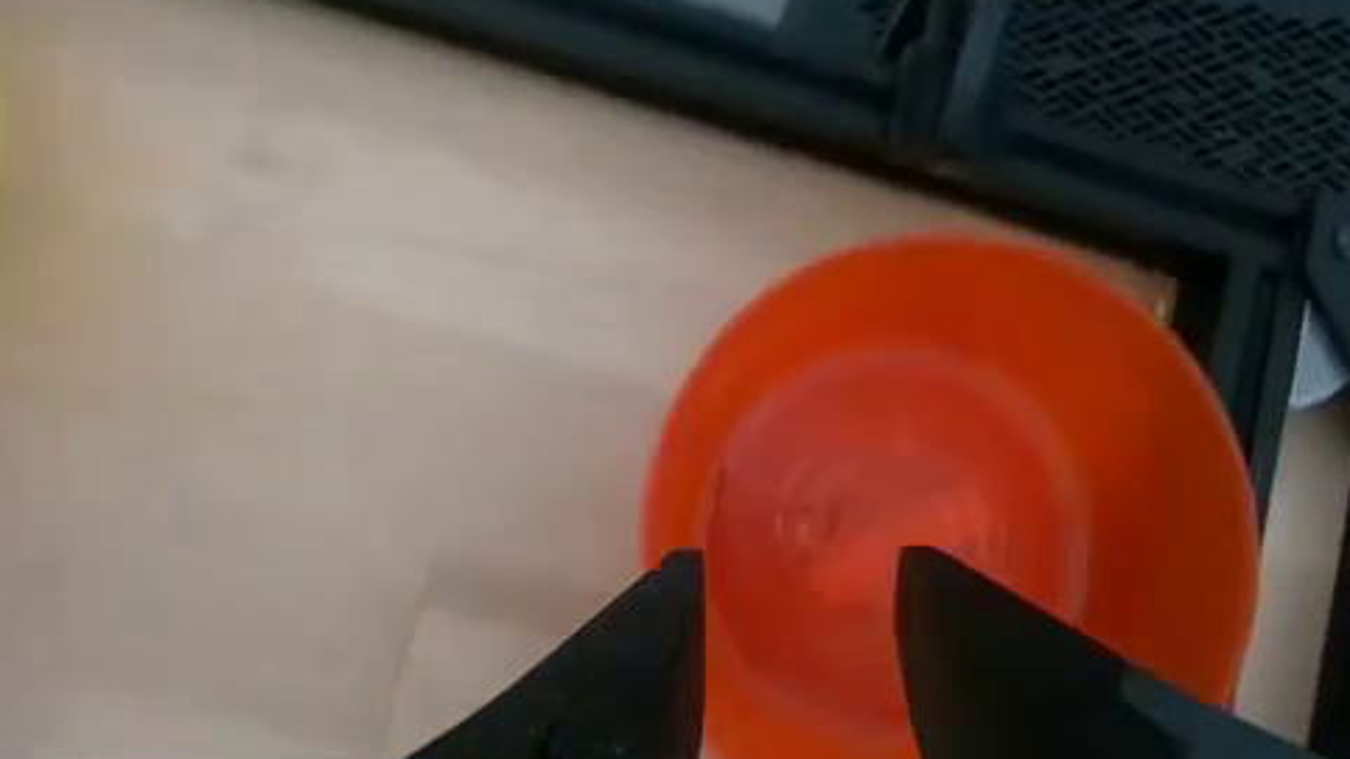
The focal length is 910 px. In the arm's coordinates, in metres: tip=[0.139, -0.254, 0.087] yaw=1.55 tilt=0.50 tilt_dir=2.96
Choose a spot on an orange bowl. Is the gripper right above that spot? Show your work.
Orange bowl: pixel (945, 399)
Spot straight below the gripper: (715, 569)
Error right in the image ≈ 0.052 m
Error up in the image ≈ 0.038 m
Image right, in the arm's axes = (cos(yaw), sin(yaw)) = (cos(1.55), sin(1.55)) = (0.021, 1.000)
Image up, in the arm's axes = (-sin(yaw), cos(yaw)) = (-1.000, 0.021)
Move = error right * image right + error up * image up = 0.052 * (0.021, 1.000) + 0.038 * (-1.000, 0.021) = (-0.037, 0.053) m
Goal = tip + move = (0.139, -0.254) + (-0.037, 0.053) = (0.102, -0.201) m
Distance to move = sqrt((-0.037)^2 + 0.053^2) = 0.065 m
Lined up (within 0.02 m)? 0.065 >= 0.02, so no
